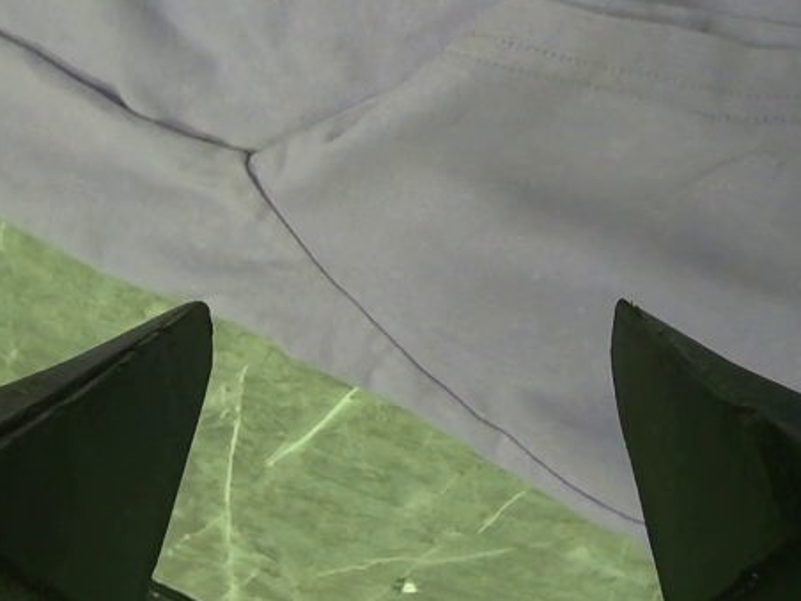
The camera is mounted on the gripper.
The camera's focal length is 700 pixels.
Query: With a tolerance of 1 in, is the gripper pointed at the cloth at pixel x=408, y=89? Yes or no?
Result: Yes
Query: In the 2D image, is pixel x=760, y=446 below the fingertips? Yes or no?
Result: Yes
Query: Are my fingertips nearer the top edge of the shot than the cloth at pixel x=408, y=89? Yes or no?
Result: No
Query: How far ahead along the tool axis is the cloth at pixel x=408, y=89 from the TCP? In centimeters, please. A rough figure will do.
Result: Approx. 9 cm
